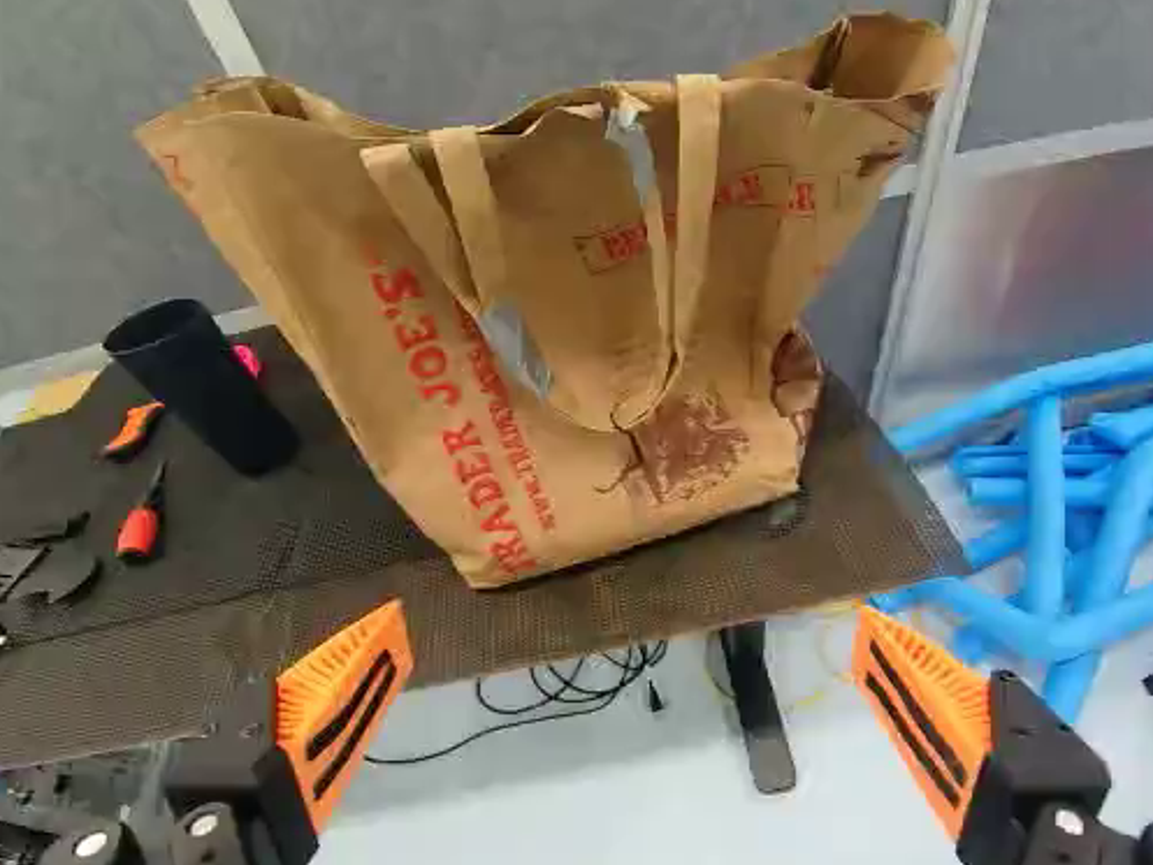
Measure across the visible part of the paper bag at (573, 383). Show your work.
True size ≈ 28.2 cm
Edges: (544, 101), (591, 558)
Size in pixels = √((591 − 544)² + (558 − 101)²) = 459 px
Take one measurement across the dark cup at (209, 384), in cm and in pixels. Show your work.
True size ≈ 7.5 cm
Edges: (180, 416), (236, 357)
Size in pixels = √((236 − 180)² + (416 − 357)²) = 81 px
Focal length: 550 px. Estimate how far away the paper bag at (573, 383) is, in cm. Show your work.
Depth = focal length × true size ÷ size in pixels = 550 × 28.2 ÷ 459 = 33.8 cm
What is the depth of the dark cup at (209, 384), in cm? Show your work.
Depth = focal length × true size ÷ size in pixels = 550 × 7.5 ÷ 81 = 50.9 cm
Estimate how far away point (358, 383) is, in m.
0.32
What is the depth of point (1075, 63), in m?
0.69
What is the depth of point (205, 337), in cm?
49.8
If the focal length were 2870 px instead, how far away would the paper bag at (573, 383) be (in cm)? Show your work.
Depth = focal length × true size ÷ size in pixels = 2870 × 28.2 ÷ 459 = 176.3 cm
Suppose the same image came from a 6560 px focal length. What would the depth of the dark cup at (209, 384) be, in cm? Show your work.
Depth = focal length × true size ÷ size in pixels = 6560 × 7.5 ÷ 81 = 607.4 cm
